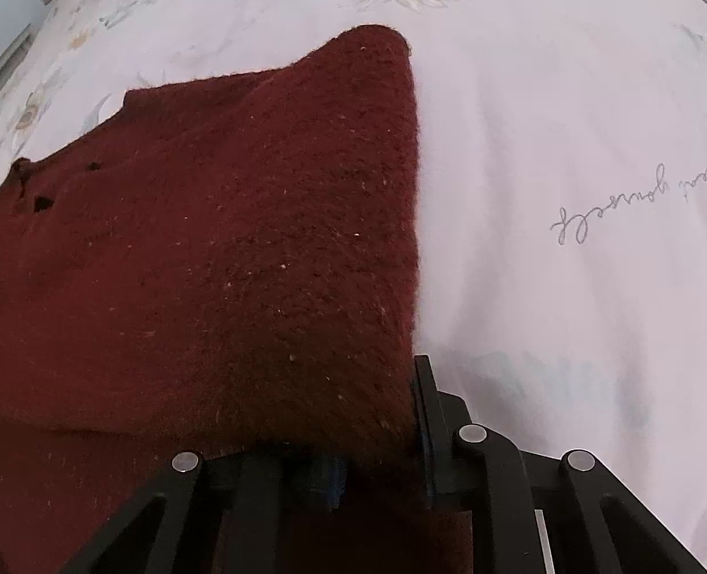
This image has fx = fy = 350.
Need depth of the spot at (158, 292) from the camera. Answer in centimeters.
Estimated at 13.0 centimeters.
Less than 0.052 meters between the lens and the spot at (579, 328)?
no
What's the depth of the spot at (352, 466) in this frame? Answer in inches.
3.2 inches.
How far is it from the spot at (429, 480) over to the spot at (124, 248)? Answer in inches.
About 6.3 inches.
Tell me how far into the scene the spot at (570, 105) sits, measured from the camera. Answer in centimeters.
It's roughly 13.4 centimeters from the lens.
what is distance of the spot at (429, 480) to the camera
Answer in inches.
I'd say 2.6 inches.
